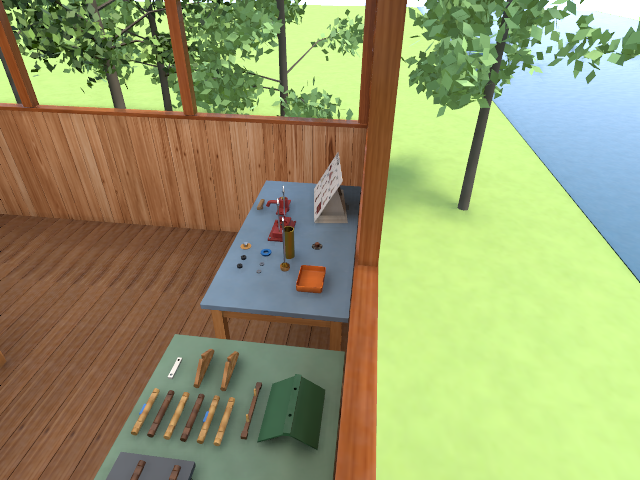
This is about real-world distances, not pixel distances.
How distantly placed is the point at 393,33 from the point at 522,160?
13.83 meters

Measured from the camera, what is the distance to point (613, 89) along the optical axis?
20.99 metres

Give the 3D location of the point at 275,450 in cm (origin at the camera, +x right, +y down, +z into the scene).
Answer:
(-12.7, 60.1, 118.3)

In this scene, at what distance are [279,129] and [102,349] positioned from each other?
191.6cm

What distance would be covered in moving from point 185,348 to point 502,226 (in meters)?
9.76

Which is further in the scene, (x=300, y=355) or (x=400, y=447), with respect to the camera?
(x=400, y=447)

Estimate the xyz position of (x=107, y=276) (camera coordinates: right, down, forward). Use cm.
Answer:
(-161.8, 27.8, 315.3)

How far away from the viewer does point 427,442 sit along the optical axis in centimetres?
541.7

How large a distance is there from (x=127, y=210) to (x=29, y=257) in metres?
0.83

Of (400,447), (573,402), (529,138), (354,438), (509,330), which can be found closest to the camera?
(354,438)

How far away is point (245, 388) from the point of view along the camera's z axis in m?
1.35

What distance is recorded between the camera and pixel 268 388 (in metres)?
1.35

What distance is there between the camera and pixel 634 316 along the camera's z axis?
24.308 ft

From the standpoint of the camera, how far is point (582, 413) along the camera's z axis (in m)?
5.79

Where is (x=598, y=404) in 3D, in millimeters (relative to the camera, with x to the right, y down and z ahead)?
(3977, 2349, 5913)

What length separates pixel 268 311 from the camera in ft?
5.83

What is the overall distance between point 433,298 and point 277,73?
19391 mm

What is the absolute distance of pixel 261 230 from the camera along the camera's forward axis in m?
2.30

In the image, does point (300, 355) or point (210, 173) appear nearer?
point (300, 355)

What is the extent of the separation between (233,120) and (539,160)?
12.89 meters

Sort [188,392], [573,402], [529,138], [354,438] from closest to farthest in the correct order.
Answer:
1. [354,438]
2. [188,392]
3. [573,402]
4. [529,138]

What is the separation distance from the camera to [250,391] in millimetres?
1344

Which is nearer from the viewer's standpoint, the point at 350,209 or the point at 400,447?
the point at 350,209
